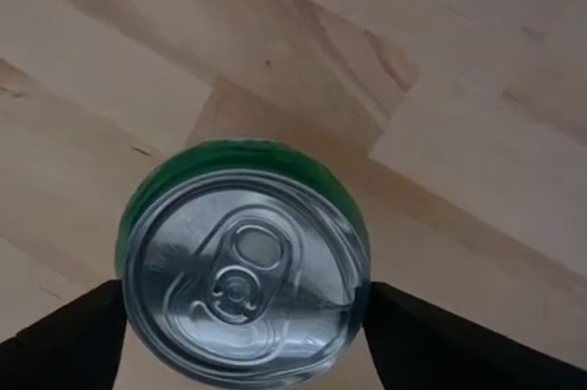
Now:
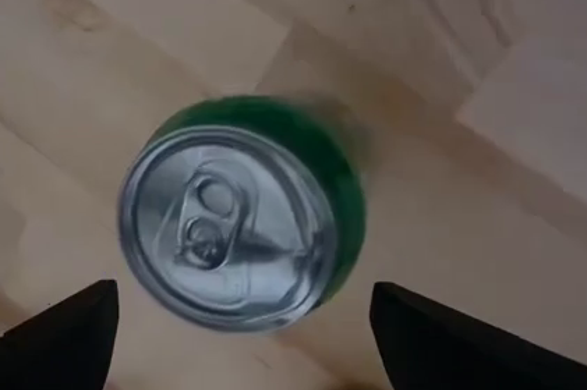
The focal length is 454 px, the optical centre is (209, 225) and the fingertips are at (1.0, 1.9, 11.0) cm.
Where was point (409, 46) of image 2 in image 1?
[322, 95]
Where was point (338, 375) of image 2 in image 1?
out of view
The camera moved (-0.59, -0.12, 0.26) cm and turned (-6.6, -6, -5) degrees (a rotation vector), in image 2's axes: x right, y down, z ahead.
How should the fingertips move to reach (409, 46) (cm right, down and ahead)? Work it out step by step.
Same point in image 1: (322, 95)
Lens distortion: small, but the parallax is too slight for a reliable depth
Depth ≈ 18.6 cm
Right of the camera = (x - centre x) · depth / focal length = (409 - 209) · 18.6 / 454 = 8.2 cm
Down from the camera = (y - centre y) · depth / focal length = (46 - 225) · 18.6 / 454 = -7.3 cm
Offset = (right, down, depth) - fingertips = (8.2, -7.3, 18.6) - (1.0, 1.9, 11.0) = (7.2, -9.2, 7.6) cm
Is that point where the fingertips would close? no
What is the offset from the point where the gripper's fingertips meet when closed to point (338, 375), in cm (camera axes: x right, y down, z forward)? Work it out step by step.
Same point in image 1: out of view, so can't triangulate
Depth ≈ 24.2 cm
Right of the camera = (x - centre x) · depth / focal length = (338 - 209) · 24.2 / 454 = 6.9 cm
Down from the camera = (y - centre y) · depth / focal length = (375 - 225) · 24.2 / 454 = 8.0 cm
Offset = (right, down, depth) - fingertips = (6.9, 8.0, 24.2) - (1.0, 1.9, 11.0) = (5.9, 6.1, 13.2) cm
Is that point where the fingertips would close? no
